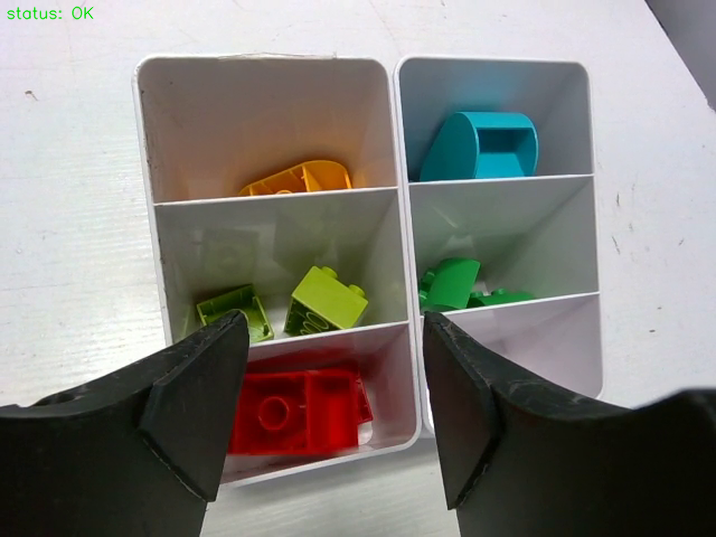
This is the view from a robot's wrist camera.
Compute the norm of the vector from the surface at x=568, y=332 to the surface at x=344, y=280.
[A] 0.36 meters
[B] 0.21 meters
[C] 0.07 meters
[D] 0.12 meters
[D] 0.12 meters

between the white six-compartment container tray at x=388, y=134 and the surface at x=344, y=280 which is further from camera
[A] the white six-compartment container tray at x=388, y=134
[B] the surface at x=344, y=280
[B] the surface at x=344, y=280

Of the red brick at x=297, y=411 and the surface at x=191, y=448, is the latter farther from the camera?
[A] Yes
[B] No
[B] No

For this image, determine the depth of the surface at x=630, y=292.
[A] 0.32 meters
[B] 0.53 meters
[A] 0.32 meters

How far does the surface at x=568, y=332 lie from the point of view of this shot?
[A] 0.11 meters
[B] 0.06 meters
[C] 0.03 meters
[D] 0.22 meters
[D] 0.22 meters

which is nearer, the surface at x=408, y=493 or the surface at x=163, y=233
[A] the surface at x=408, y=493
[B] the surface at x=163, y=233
[B] the surface at x=163, y=233

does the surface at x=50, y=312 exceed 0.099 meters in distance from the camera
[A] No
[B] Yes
[B] Yes

